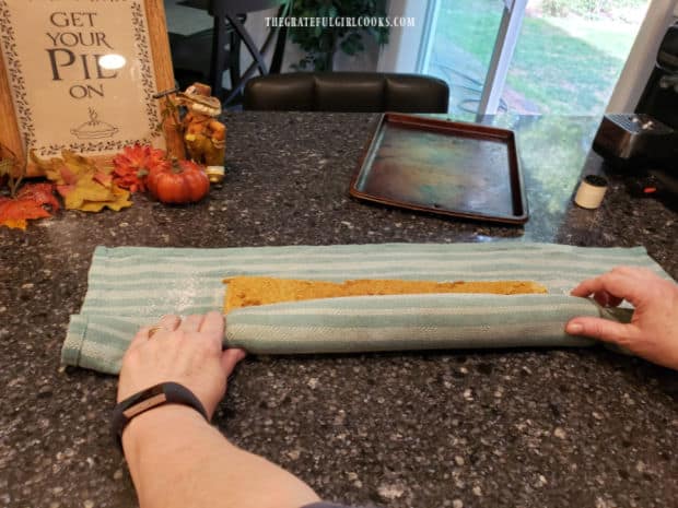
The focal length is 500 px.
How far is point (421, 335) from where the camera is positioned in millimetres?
655

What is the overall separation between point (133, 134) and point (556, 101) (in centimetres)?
296

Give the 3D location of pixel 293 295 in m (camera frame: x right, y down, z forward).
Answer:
(-0.07, 0.06, 0.73)

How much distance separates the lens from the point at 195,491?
0.45 m

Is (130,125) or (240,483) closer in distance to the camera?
(240,483)

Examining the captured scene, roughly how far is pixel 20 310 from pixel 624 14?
2.81 metres

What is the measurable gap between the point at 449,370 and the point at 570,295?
227mm

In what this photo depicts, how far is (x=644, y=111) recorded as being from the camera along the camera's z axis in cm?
138

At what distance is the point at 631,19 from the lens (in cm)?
234

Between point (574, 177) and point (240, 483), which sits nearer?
point (240, 483)

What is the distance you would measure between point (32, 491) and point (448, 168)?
97 centimetres

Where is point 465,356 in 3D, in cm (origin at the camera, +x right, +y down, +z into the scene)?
(17, 14, 69)

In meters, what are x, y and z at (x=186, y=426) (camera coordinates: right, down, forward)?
(-0.16, 0.18, 0.52)

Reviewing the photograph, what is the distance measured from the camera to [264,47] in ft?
8.75

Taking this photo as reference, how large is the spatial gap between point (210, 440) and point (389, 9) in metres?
3.09

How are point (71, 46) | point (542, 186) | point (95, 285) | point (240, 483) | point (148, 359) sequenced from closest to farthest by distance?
point (240, 483) < point (148, 359) < point (95, 285) < point (71, 46) < point (542, 186)

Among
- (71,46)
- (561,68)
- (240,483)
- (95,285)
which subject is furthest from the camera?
(561,68)

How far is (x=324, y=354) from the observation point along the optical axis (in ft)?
2.20

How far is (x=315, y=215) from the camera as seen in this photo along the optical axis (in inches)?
37.9

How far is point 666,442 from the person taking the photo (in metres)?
0.60

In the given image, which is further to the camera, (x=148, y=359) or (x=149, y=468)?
(x=148, y=359)

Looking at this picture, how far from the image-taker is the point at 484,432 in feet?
1.92

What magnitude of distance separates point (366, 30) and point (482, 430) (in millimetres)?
2946
